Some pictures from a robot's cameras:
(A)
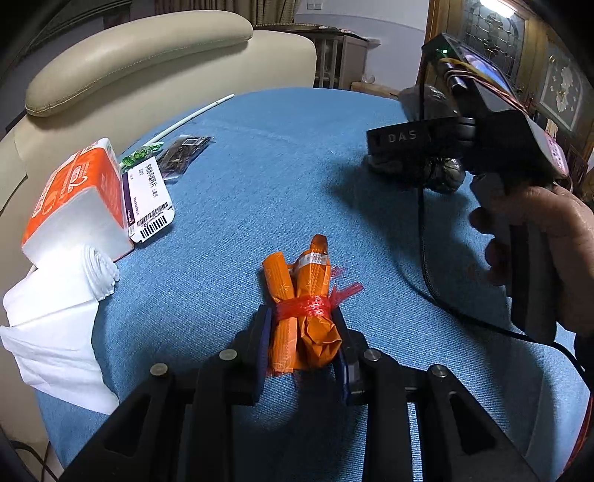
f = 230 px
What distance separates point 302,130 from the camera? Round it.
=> About 0.28 m.
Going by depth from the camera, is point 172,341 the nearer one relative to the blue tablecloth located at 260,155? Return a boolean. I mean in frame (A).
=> True
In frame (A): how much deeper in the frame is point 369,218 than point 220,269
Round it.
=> About 0.03 m.
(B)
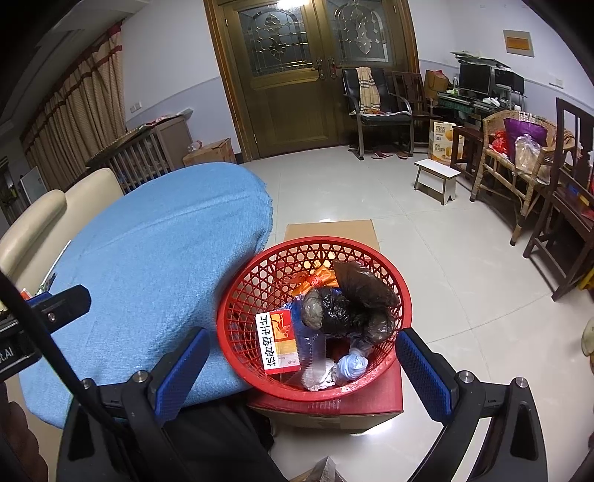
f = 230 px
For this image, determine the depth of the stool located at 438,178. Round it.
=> About 1.25 m.
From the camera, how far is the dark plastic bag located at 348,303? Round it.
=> About 0.25 m.
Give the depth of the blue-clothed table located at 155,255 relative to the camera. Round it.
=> About 0.32 m.
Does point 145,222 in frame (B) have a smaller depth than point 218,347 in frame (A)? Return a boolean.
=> False
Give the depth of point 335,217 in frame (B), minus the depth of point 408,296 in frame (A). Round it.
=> 1.24 m.
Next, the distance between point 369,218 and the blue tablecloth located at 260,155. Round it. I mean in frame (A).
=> About 0.14 m.
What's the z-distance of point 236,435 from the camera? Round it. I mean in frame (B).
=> About 0.21 m.
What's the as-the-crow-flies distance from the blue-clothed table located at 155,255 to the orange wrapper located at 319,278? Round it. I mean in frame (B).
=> About 0.26 m.
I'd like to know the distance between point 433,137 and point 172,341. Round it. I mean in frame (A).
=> About 0.20 m.
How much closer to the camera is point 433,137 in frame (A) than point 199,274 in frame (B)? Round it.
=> 0.15 m.
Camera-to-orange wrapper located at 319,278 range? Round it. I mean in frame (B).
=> About 0.33 m.
